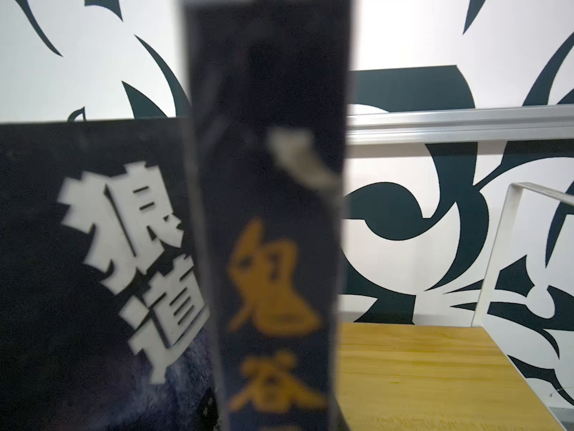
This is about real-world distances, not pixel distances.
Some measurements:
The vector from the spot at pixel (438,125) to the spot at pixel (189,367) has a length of 0.301 m.
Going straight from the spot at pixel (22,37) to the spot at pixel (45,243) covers 0.388 m.
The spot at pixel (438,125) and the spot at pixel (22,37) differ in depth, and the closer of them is the spot at pixel (438,125).
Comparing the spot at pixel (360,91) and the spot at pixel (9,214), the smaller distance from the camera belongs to the spot at pixel (9,214).
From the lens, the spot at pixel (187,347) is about 0.134 m away.
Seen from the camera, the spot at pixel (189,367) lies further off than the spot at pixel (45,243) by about 0.051 m.
